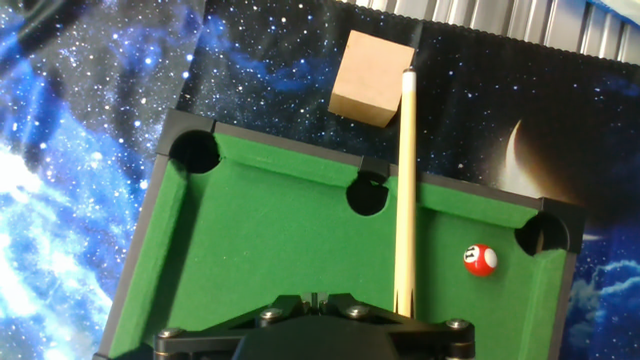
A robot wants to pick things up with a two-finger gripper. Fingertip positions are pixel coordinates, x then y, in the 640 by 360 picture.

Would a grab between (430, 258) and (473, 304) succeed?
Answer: No

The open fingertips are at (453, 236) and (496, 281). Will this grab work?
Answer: Yes

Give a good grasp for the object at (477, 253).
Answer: [[470, 287], [479, 231]]

